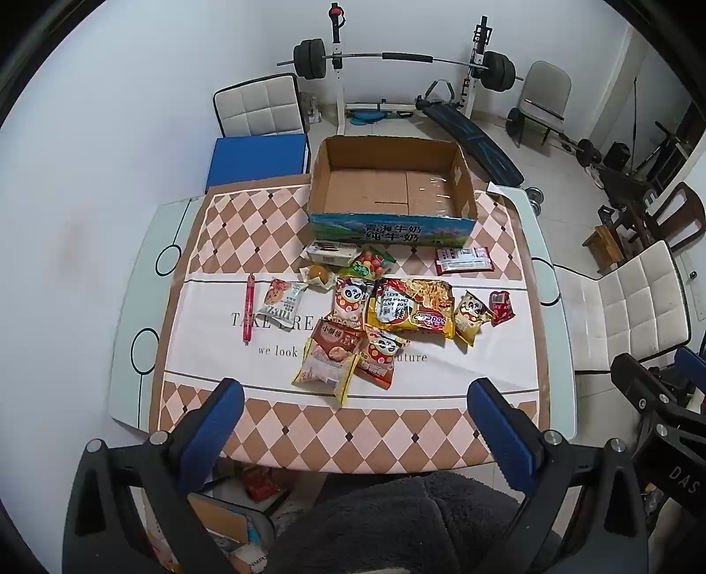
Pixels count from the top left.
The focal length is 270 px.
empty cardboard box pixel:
(392, 185)
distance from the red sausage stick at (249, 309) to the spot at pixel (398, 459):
0.422 m
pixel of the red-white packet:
(463, 261)
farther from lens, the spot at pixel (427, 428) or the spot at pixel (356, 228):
The spot at pixel (356, 228)
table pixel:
(132, 354)
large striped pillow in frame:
No
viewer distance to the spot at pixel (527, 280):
0.553 m
